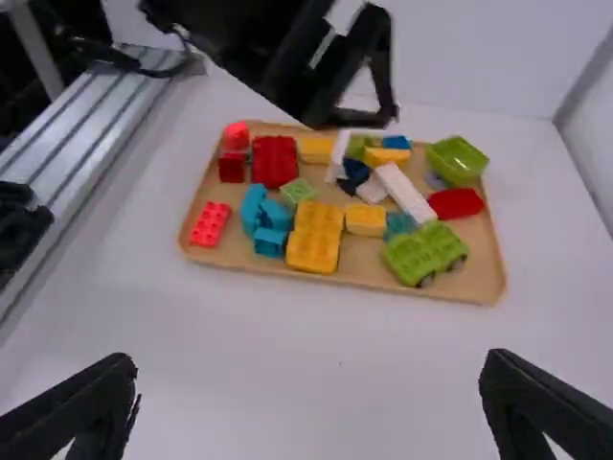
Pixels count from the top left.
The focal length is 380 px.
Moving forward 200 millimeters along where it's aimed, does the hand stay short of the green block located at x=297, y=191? Yes.
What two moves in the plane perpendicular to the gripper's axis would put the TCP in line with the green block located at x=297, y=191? 16 millimeters to the left, 86 millimeters down.
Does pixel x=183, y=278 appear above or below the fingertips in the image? Above.
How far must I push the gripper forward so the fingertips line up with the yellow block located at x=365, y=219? ~344 millimeters.
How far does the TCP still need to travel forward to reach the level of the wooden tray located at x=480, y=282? ~295 millimeters.
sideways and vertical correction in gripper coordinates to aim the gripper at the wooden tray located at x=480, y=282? 197 millimeters to the right, 165 millimeters down.
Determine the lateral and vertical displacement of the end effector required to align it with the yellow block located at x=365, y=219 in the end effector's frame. 67 millimeters to the right, 109 millimeters down.
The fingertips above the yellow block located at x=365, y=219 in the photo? No.
